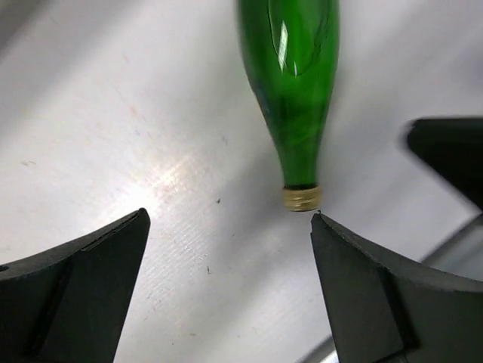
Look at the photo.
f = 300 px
The remaining forward travel before the fingers are even with the green bottle @ [289, 37] is 93 mm.
Measured against the claw, the green bottle @ [289, 37] lies right.
